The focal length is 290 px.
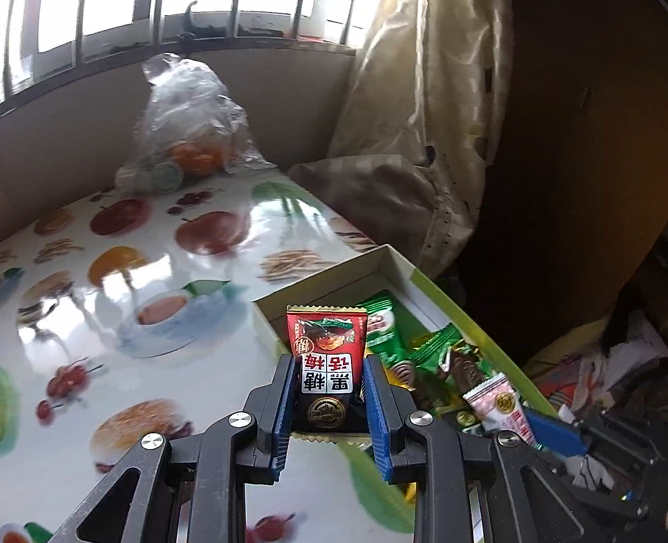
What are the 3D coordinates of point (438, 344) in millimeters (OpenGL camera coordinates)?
(80, -55, -209)

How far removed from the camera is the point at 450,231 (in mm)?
583

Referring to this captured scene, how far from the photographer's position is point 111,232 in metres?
0.29

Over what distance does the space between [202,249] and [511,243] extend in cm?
83.3

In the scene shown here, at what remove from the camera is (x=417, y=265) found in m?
0.58

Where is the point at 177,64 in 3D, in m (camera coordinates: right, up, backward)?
(-0.198, 0.273, -0.269)

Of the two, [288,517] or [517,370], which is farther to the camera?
[517,370]

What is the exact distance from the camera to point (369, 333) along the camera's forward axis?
22.6 centimetres

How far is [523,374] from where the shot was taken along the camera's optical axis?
0.20 metres

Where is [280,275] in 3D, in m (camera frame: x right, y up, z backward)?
(-0.052, -0.004, -0.282)

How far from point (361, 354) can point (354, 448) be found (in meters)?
0.08

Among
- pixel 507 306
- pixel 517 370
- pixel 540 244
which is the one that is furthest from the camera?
pixel 507 306

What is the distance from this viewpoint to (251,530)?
0.403 feet

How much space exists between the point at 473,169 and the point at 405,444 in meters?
0.60

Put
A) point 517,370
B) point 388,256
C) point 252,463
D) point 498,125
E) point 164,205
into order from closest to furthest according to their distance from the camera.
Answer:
point 252,463
point 517,370
point 388,256
point 164,205
point 498,125

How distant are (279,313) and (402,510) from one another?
0.574 ft

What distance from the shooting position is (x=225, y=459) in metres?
0.06

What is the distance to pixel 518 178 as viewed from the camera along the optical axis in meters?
0.68

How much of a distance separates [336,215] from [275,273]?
130 millimetres

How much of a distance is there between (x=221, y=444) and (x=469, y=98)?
0.64m

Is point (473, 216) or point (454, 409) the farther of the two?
point (473, 216)

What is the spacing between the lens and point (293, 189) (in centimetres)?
40.6

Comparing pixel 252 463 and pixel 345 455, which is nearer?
pixel 252 463
